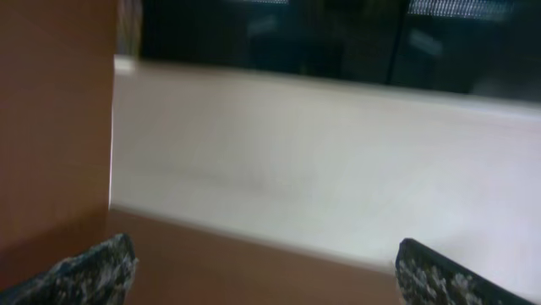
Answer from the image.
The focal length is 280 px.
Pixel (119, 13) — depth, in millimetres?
Roughly 684 millimetres from the viewpoint.
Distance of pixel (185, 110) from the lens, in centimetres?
Close to 67.2 centimetres.
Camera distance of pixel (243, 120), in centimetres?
Close to 64.5 centimetres.
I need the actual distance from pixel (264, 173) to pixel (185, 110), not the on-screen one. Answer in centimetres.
Straight line: 24.6 centimetres.
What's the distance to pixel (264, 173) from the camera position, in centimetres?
Pixel (264, 173) sits about 65.1 centimetres away.
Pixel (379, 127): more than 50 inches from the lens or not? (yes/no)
No
